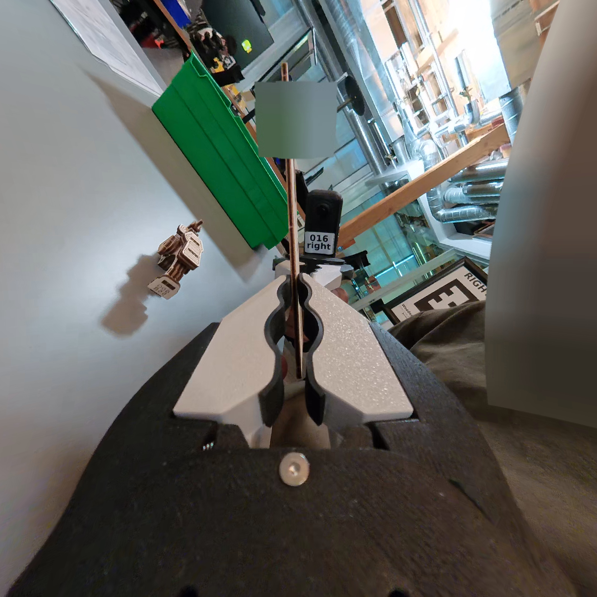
<question>What's the z-distance of the point at (68, 186) from the camera (inches)?</question>
<answer>The point at (68, 186) sits about 6.7 inches away.</answer>
<question>What's the z-distance of the point at (546, 457) from the camera (inches)?</question>
<answer>The point at (546, 457) sits about 7.5 inches away.</answer>
<question>What's the z-distance of the point at (372, 317) from the camera (inches)?</question>
<answer>The point at (372, 317) sits about 172.6 inches away.</answer>
<question>What's the z-distance of the point at (398, 402) from the camera (inches)?</question>
<answer>The point at (398, 402) sits about 2.6 inches away.</answer>
<question>What's the z-distance of the point at (183, 2) from the camera (inches)?</question>
<answer>The point at (183, 2) sits about 80.0 inches away.</answer>
<question>What's the z-distance of the point at (129, 106) from the camera (inches)?</question>
<answer>The point at (129, 106) sits about 12.9 inches away.</answer>
<question>What's the range from the camera to the point at (434, 270) (inches)?</question>
<answer>Looks like 161.5 inches.</answer>
<question>How far from the point at (434, 270) is the point at (398, 402) (inches)?</question>
<answer>About 182.0 inches apart.</answer>
